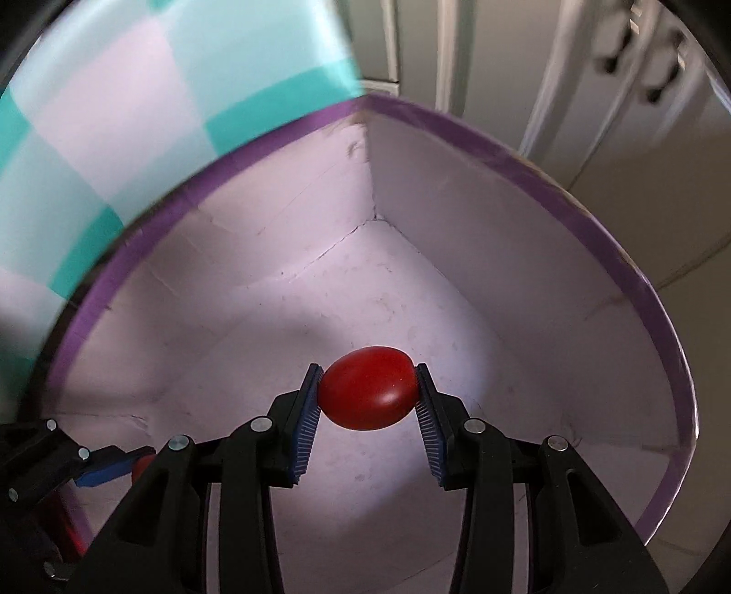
1. How much distance separates the camera from point [229, 307]?
A) 46 cm
B) 28 cm
C) 17 cm
C) 17 cm
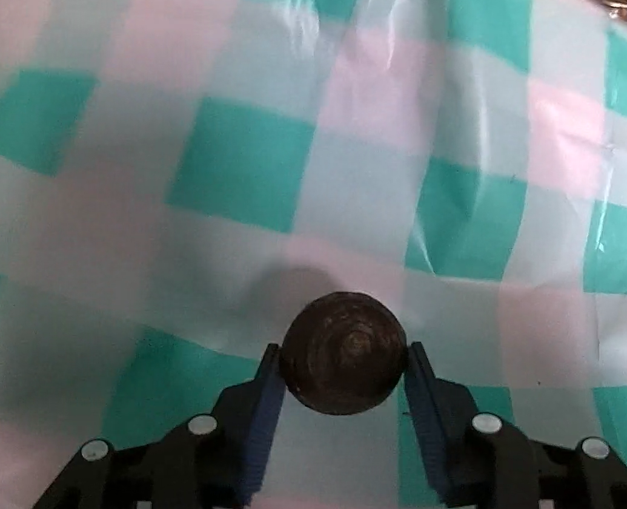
2. How much distance separates the camera from point [354, 3]?
A) 15 cm
B) 30 cm
A) 15 cm
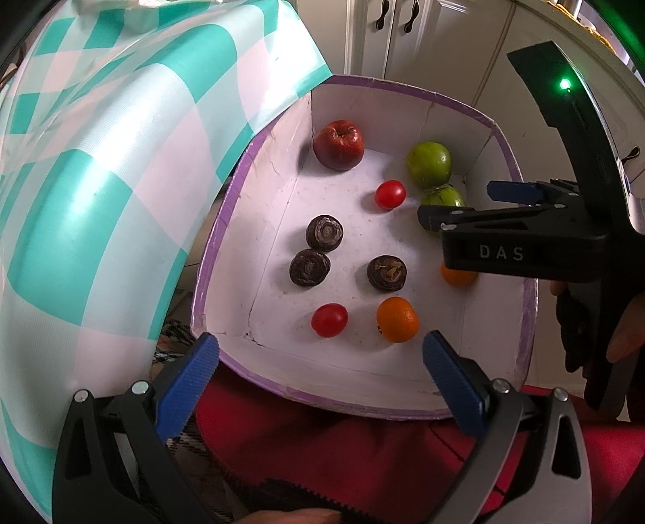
3. How much distance separates the camera from point [353, 98]?
A) 15 cm
B) 24 cm
C) 10 cm
D) 38 cm
B) 24 cm
